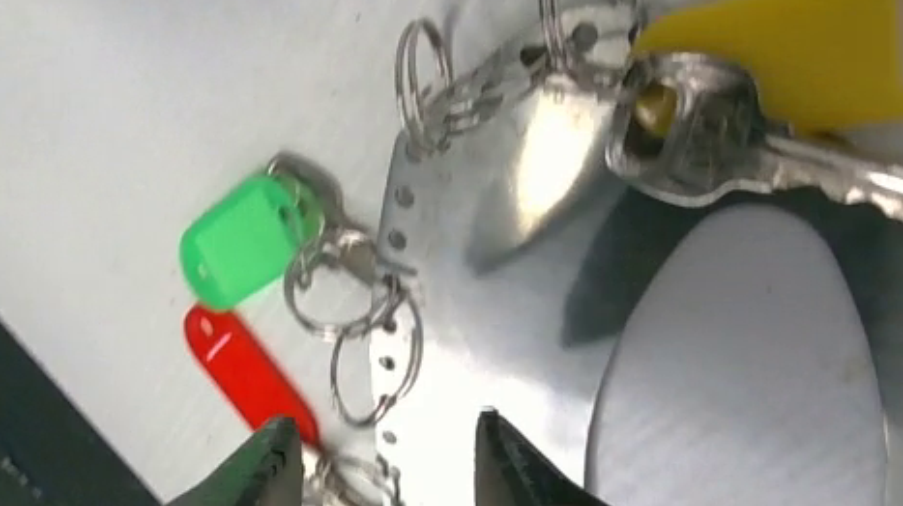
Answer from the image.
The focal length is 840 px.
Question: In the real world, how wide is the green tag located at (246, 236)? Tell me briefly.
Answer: 0.023 m, roughly.

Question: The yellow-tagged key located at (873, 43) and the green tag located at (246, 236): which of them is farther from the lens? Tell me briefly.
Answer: It would be the green tag.

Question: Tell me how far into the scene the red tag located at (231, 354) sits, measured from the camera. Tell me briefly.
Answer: Estimated at 0.212 m.

